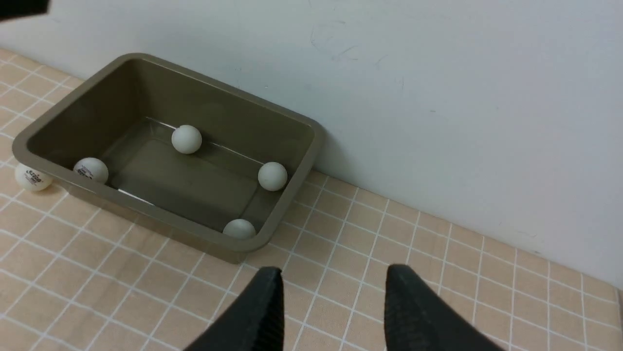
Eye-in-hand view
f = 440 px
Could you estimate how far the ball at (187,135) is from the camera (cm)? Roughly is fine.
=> 61
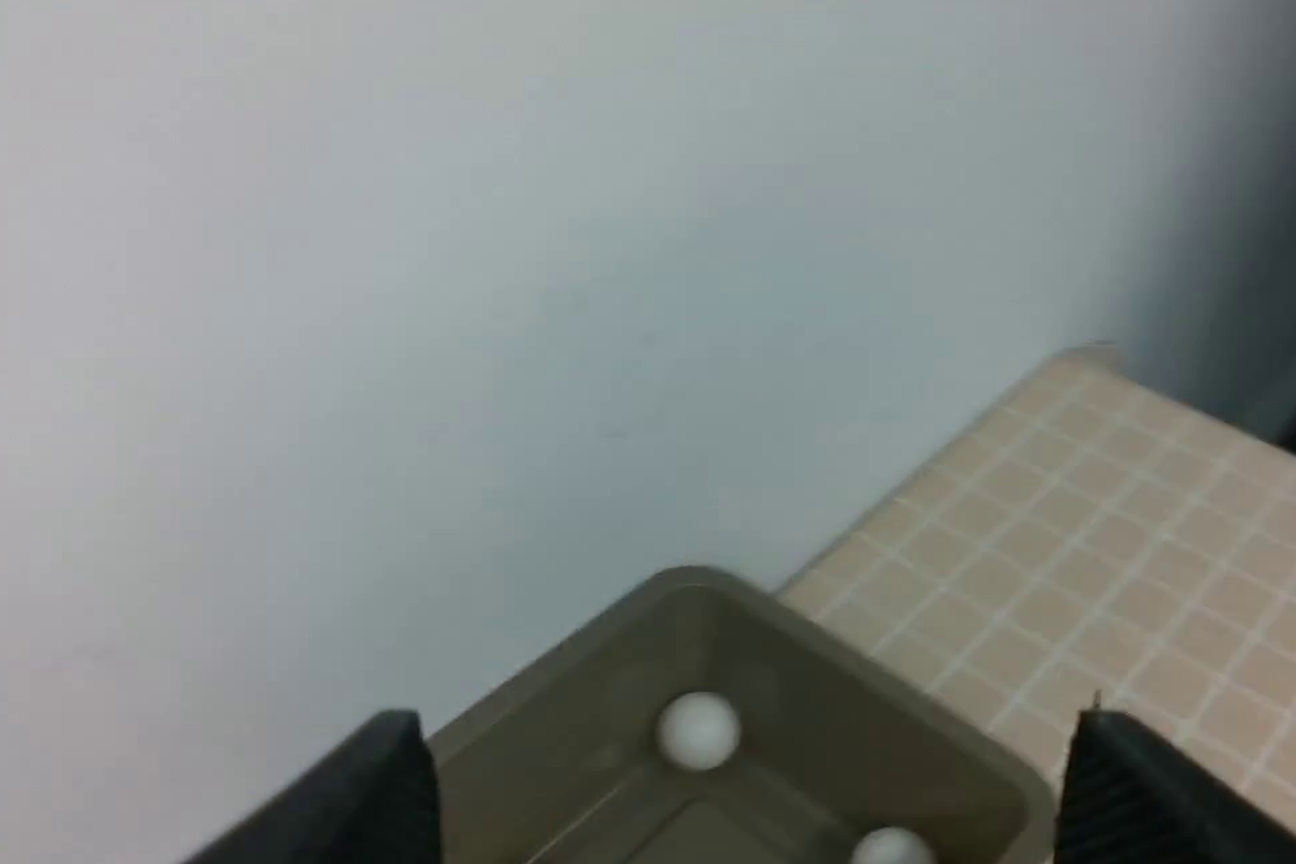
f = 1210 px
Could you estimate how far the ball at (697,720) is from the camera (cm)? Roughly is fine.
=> 61
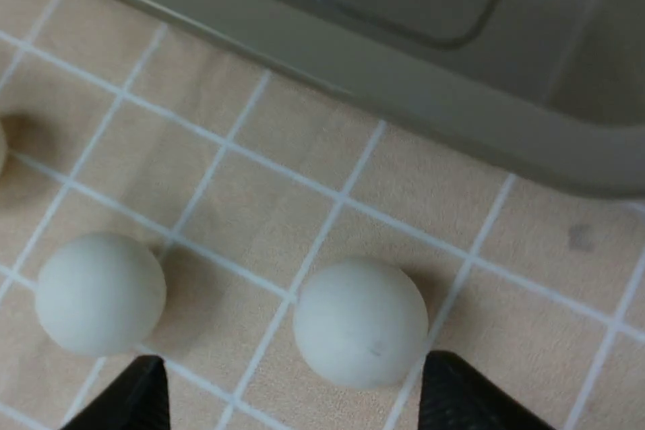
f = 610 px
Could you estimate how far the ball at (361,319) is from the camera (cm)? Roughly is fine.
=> 17
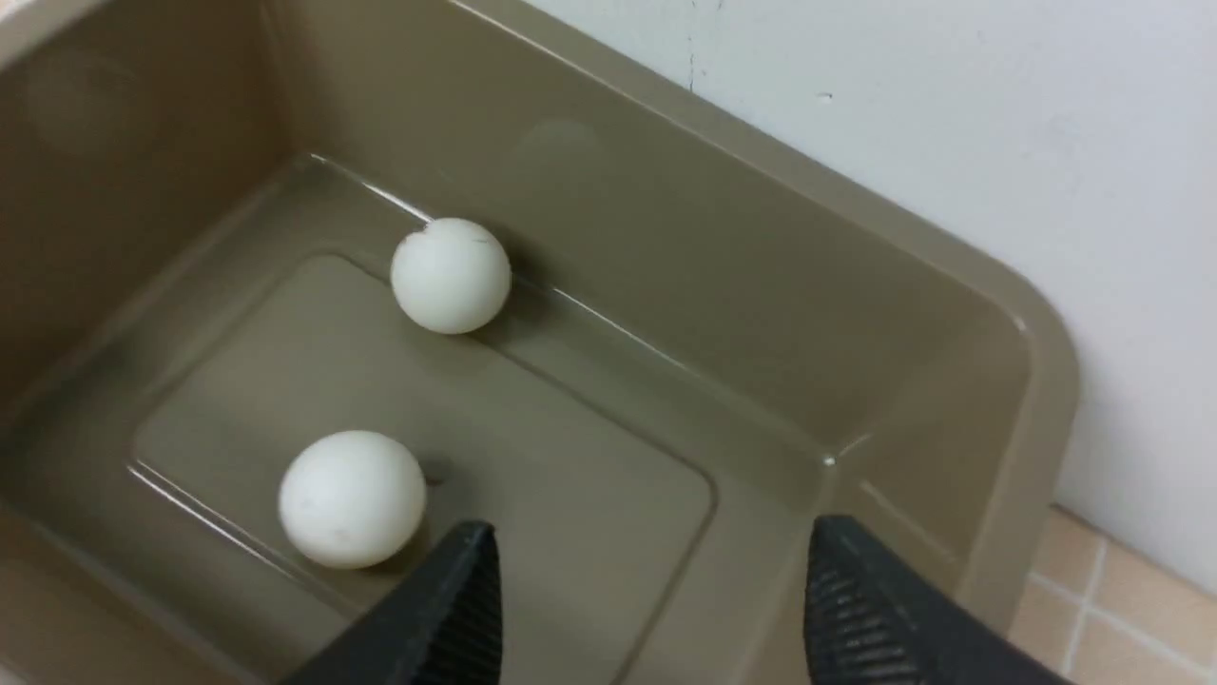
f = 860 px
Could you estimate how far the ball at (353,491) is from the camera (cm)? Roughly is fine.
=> 24
